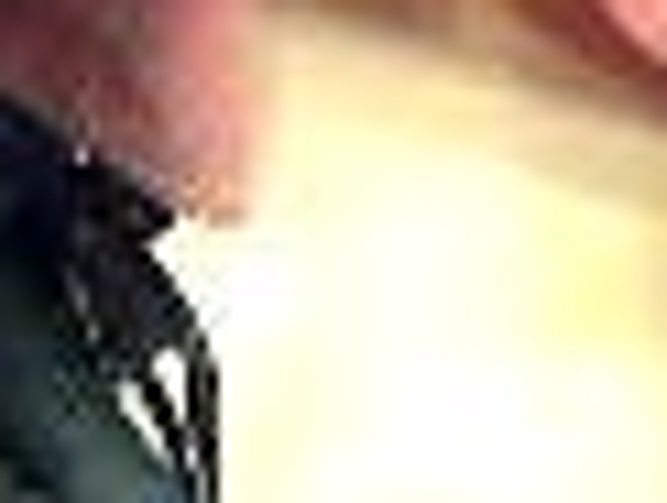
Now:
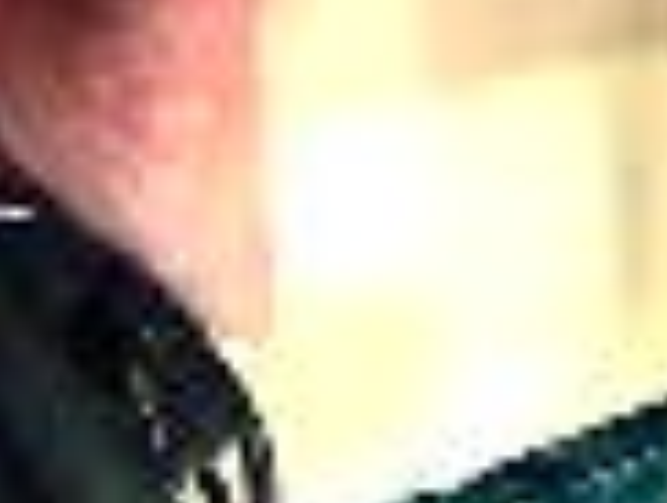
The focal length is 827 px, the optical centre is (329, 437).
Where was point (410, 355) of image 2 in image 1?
out of view
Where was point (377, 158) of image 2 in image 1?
[599, 427]
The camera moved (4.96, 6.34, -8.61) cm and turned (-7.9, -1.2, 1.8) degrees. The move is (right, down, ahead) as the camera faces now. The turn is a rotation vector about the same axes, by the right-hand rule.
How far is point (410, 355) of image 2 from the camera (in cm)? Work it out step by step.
In image 1: out of view, so can't triangulate
Depth ≈ 30.2 cm
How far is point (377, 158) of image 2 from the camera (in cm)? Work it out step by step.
In image 1: (599, 427)
Lens distortion: too large to triangulate
Depth ≈ 26.8 cm
